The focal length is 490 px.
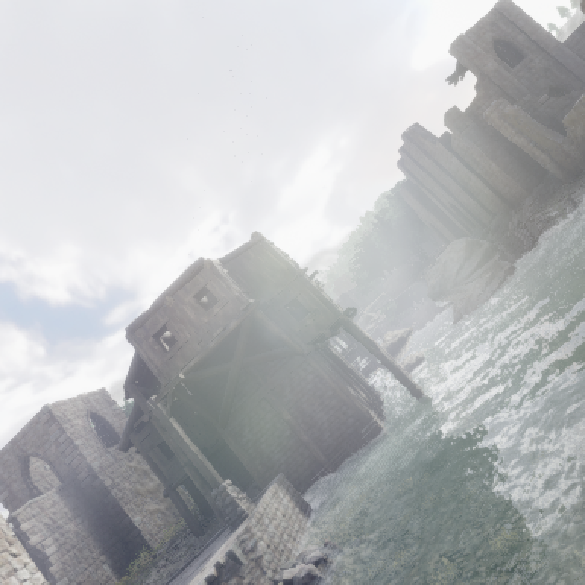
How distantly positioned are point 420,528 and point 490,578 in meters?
3.14

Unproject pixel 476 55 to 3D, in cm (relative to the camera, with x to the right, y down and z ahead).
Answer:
(1472, -1898, 3640)

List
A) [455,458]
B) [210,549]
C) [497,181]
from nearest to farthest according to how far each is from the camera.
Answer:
[455,458] → [210,549] → [497,181]

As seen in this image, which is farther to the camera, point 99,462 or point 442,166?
point 442,166

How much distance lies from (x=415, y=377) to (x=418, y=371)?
3.04 feet

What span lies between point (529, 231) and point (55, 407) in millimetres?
33453

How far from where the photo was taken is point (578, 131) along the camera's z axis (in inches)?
1042

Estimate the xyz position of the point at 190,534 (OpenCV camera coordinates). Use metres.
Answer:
(-4.86, 11.58, 25.25)

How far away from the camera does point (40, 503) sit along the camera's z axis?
28235 mm

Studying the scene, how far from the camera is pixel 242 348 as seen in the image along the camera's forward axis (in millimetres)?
20809

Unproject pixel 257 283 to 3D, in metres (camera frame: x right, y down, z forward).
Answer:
(-1.56, -0.53, 22.69)

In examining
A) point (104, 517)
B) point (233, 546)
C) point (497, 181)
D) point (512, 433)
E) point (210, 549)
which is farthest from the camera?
point (497, 181)

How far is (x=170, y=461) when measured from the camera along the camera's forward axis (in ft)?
82.6

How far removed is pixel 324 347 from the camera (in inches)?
1043

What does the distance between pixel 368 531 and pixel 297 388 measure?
9993 mm

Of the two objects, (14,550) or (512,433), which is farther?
(14,550)

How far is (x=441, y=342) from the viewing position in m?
28.5

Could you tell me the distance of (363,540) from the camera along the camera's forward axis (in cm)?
1167

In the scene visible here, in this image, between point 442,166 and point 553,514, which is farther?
point 442,166

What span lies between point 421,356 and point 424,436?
15.2 m

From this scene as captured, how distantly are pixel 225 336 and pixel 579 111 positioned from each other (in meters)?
22.4

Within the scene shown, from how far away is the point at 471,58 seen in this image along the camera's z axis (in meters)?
36.5

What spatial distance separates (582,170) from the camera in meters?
29.2
